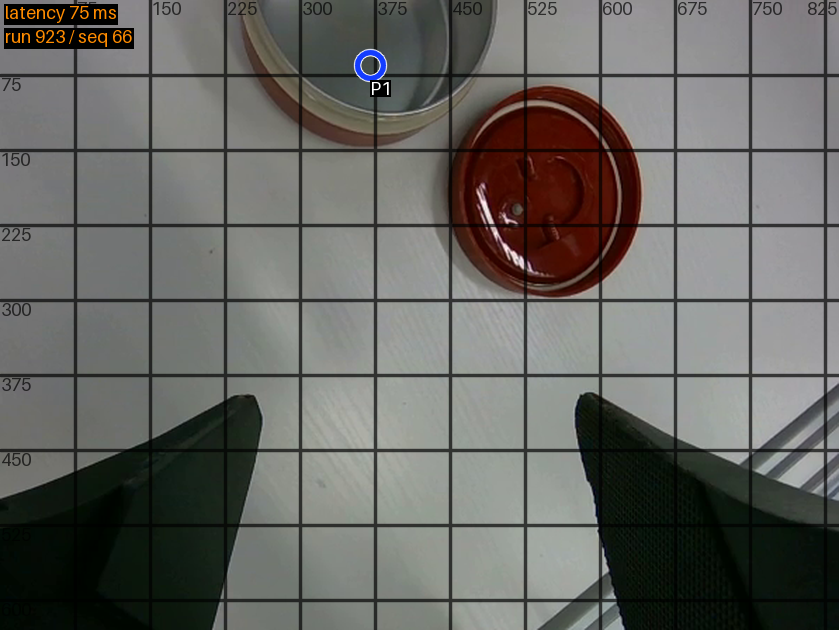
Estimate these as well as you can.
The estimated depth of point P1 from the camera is 28.3cm.
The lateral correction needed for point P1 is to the left.
